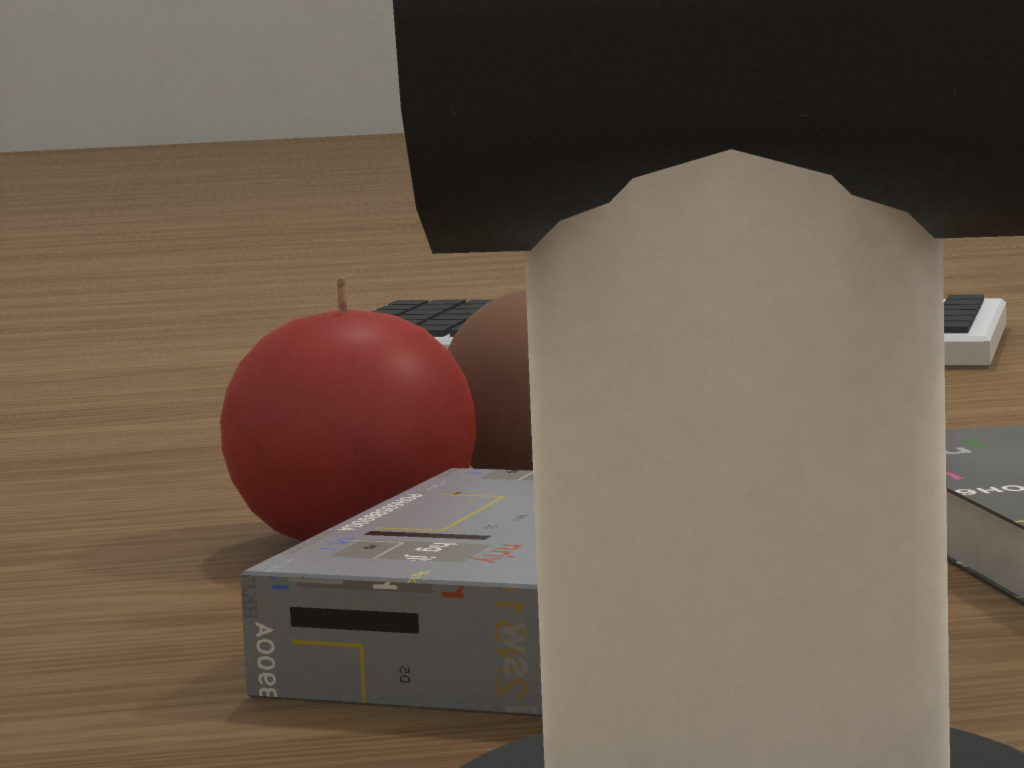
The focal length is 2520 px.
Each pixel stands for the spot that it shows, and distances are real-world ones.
- point-to-point distance the spot at (771, 497)–the spot at (390, 6): 112 in.
- the spot at (39, 175) z distance from camera: 103 in.
- the spot at (390, 6)/the spot at (45, 736) closer to camera: The spot at (45, 736).
- which nearer the spot at (541, 56) or the spot at (162, 182): The spot at (541, 56).
- true distance the spot at (162, 182) to the spot at (541, 56): 83 in.
- camera depth of the spot at (771, 497): 14 in.
- 3D distance between the spot at (45, 736) and the spot at (39, 175): 82 in.
